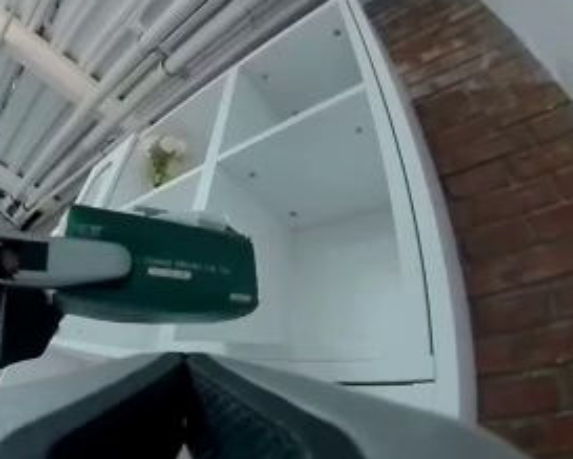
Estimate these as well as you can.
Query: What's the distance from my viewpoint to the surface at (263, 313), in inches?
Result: 21.1in
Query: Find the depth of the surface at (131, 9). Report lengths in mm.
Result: 1393mm
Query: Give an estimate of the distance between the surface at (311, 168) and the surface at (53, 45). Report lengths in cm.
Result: 218.5cm
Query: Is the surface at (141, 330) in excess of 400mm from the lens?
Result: yes
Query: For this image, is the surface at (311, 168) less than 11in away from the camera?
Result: no
